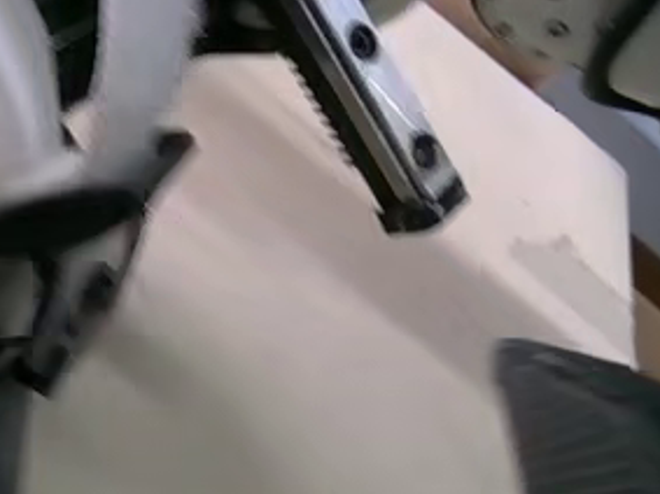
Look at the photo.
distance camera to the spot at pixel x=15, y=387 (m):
0.084
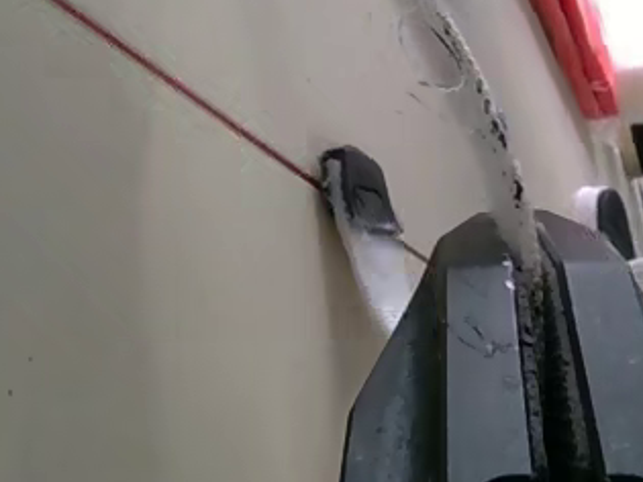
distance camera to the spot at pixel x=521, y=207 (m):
0.083
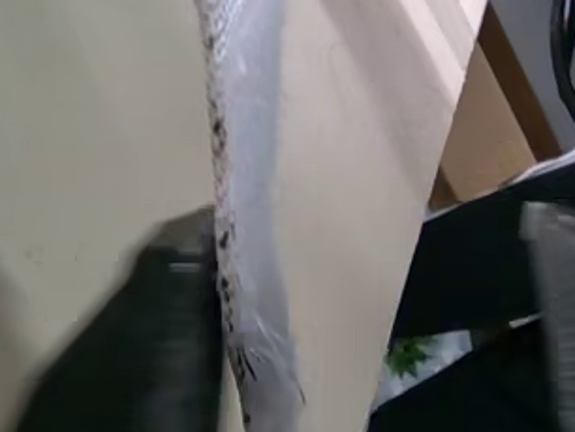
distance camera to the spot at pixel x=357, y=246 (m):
0.206
